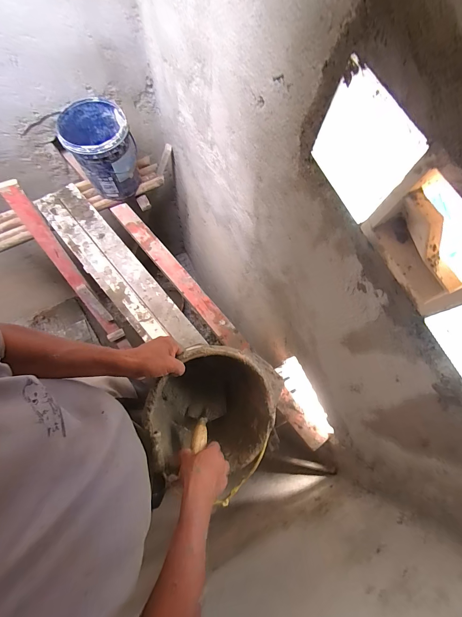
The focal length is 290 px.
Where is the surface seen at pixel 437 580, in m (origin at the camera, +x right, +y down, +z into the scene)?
(0.435, 0.570, 0.607)

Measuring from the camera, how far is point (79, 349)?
1.506 feet

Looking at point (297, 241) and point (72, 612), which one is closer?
point (72, 612)

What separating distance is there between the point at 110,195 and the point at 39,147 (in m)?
0.400

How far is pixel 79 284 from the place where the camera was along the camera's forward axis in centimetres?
167.0

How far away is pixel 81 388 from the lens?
1.544ft

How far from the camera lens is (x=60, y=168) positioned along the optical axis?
1.552 m

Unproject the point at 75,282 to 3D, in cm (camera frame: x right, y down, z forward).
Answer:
(-89.6, -14.8, 165.1)

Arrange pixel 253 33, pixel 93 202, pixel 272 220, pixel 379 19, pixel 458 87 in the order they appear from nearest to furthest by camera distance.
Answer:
pixel 458 87 < pixel 379 19 < pixel 253 33 < pixel 272 220 < pixel 93 202

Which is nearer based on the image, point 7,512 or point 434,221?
point 7,512

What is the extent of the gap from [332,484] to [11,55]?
2090mm

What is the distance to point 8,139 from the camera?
4.251 ft

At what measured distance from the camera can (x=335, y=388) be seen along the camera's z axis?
0.977 metres

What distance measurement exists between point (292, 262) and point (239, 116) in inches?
17.02

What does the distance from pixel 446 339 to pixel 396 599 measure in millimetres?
576

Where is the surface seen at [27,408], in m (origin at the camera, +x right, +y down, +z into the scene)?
(-0.187, 0.092, 0.265)

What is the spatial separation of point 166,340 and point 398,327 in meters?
0.455

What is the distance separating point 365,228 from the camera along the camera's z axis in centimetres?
53.5

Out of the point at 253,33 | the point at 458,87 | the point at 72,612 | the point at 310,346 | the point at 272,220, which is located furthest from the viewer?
the point at 310,346

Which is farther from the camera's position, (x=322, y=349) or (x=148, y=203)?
(x=148, y=203)

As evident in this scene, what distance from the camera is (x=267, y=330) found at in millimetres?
1434

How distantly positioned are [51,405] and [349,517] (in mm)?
1067

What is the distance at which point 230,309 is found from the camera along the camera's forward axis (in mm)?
2315
